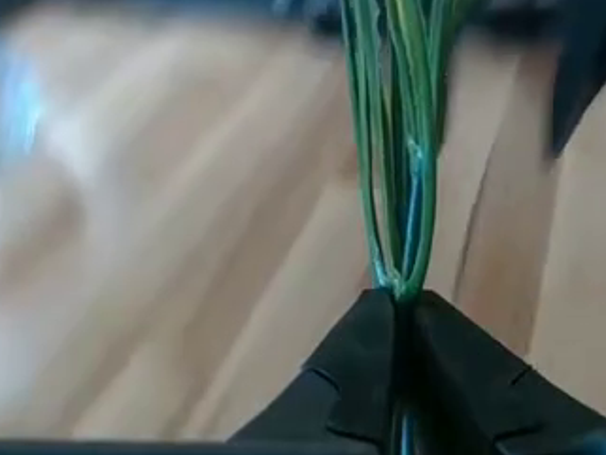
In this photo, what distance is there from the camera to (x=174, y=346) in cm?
29.9

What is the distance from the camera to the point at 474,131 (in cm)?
39.2

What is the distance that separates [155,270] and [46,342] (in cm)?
6.3

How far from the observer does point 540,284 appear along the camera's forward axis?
0.968 feet

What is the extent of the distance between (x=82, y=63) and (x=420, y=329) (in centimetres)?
51.3

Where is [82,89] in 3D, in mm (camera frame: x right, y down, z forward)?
(-175, -110, 498)

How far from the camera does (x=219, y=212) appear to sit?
0.367 meters

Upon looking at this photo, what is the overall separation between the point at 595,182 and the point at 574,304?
3.78 inches

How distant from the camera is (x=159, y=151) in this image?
42.0 centimetres

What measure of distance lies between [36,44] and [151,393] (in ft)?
1.367

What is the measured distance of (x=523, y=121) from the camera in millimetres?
394

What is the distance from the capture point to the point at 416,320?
0.091 meters

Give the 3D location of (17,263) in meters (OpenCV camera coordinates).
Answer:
(-0.160, 0.020, 0.357)

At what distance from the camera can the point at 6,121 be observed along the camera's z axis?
1.390 ft

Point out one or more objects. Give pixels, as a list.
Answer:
- blue flowers [389, 82]

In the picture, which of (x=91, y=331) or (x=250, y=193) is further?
(x=250, y=193)

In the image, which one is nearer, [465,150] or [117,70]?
[465,150]

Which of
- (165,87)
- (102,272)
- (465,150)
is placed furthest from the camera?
(165,87)
